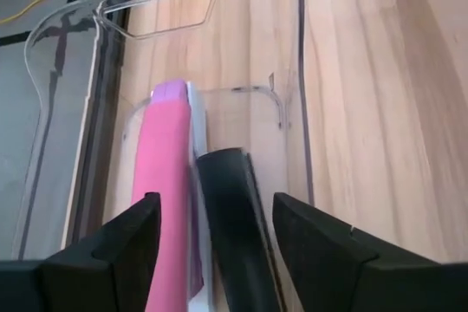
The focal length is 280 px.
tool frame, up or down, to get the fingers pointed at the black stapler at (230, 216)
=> You'd move down.
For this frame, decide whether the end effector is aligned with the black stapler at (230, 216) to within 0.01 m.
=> no
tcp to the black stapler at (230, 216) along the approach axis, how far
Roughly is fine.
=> 0.04 m along the approach axis.
